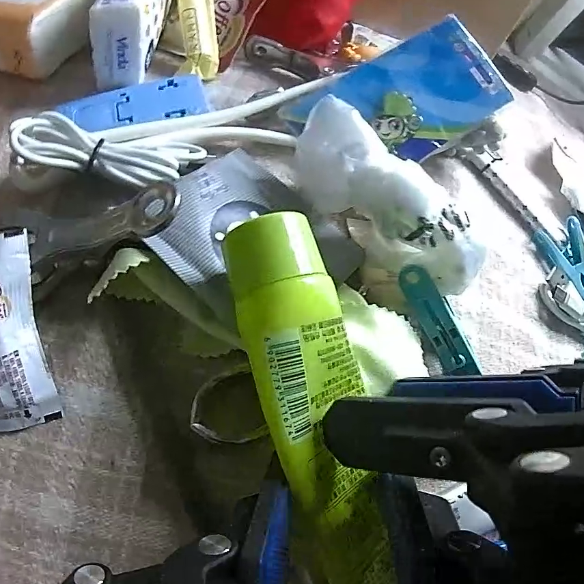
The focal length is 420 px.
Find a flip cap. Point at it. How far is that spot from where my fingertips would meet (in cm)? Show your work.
Where the fingertips would meet: at (342, 456), depth ≈ 13.1 cm
Flip cap: at (274, 250), depth ≈ 10.6 cm
Ahead = object depth − fingertip depth = 10.6 − 13.1 = -2.5 cm
Right of the fingertips ≈ -1.8 cm
Down from the fingertips ≈ -6.0 cm
Straight-line distance = √(ahead² + right² + down²) = √((-2.5)² + (-1.8)² + (-6.0)²) = 6.7 cm
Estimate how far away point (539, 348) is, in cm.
19.4
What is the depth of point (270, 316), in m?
0.106
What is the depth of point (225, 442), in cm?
13.2
